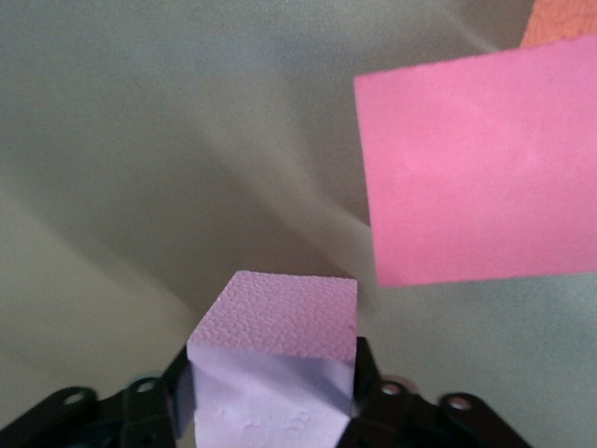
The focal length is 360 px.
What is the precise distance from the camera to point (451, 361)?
0.585ft

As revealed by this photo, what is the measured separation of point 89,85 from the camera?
163 mm

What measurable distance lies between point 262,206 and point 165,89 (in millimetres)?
67

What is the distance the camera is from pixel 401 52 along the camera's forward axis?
14.0cm

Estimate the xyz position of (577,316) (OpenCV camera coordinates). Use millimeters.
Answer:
(124, 40, 161)

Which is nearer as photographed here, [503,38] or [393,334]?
[503,38]

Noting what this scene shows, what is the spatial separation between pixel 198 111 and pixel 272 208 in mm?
54

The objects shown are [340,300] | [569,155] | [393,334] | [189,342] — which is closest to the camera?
[569,155]

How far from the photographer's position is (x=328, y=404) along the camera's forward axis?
12.4cm

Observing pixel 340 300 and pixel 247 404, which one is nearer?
pixel 247 404

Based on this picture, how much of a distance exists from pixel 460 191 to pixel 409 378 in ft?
0.413

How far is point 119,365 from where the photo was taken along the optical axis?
21.3cm

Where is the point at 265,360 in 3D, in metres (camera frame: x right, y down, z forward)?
(-0.012, 0.045, 0.122)

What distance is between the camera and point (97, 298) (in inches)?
7.88

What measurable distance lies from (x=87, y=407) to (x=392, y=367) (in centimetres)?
13.7

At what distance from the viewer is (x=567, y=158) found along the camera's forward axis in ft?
0.290

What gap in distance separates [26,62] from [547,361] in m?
0.280

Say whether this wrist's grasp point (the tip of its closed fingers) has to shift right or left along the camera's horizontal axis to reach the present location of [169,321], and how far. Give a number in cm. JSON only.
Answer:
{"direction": "left", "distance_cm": 6.2}

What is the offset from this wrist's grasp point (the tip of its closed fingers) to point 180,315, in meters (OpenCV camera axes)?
(-0.055, -0.015, 0.031)

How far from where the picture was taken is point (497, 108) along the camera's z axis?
8.7 centimetres

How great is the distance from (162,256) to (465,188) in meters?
0.148

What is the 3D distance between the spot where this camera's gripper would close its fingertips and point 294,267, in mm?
45

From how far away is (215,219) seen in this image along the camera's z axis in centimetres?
17.4

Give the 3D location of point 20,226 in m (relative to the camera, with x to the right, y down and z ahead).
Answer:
(-0.152, -0.001, 0.193)

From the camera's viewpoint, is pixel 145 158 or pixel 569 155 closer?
pixel 569 155

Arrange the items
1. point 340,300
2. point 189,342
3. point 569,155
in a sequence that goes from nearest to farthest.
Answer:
point 569,155 → point 189,342 → point 340,300

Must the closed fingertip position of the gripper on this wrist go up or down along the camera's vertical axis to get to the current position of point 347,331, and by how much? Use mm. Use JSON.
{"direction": "up", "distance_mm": 24}
